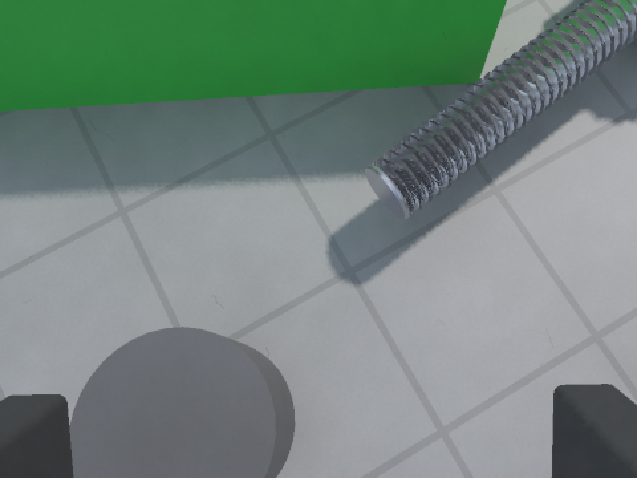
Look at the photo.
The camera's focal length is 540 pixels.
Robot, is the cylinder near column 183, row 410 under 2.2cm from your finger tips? No.
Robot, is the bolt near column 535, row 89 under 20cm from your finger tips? Yes.
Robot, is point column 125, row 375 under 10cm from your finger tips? Yes.
